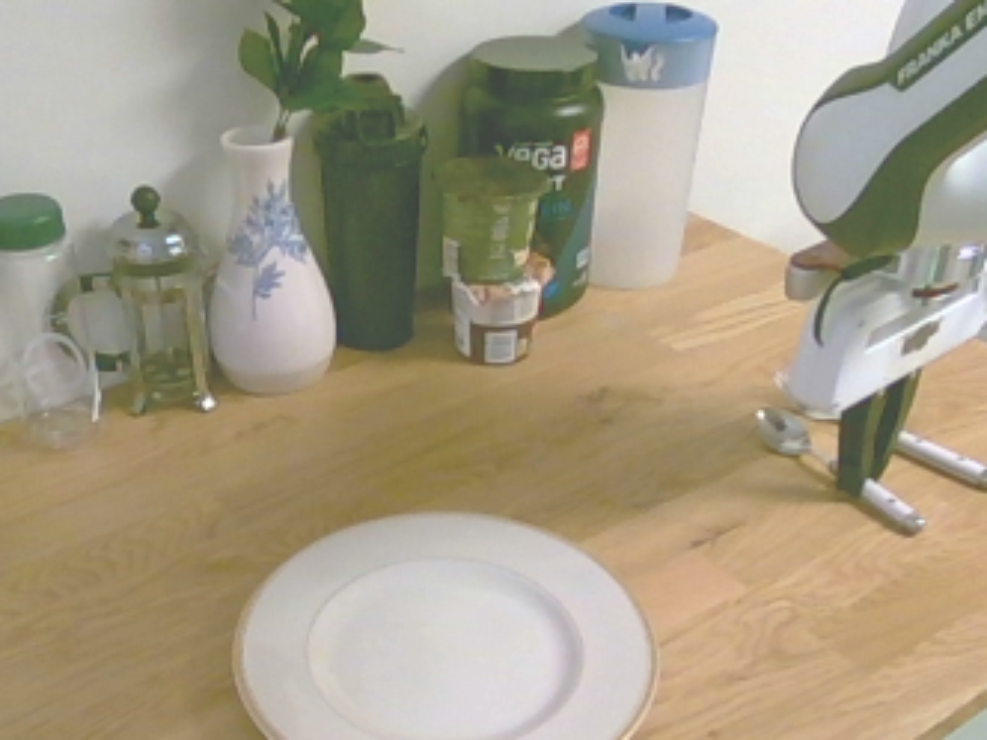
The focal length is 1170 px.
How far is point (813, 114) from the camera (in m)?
0.64
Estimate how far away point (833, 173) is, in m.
0.61
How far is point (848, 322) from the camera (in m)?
0.72
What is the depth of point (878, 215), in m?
0.60
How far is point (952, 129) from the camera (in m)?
0.54
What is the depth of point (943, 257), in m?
0.72
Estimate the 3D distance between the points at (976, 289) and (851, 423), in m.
0.13
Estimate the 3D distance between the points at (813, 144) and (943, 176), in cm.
7.2
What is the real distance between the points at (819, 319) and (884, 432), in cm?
16.7
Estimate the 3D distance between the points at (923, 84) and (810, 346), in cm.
21.2
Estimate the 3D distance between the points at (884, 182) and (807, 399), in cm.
19.2
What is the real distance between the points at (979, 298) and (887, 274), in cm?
12.4
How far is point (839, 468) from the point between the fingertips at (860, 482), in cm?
2.8
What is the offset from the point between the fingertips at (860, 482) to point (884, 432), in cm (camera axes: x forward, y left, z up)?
-1.8, -1.0, 3.6
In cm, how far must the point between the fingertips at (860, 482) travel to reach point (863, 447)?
5.2
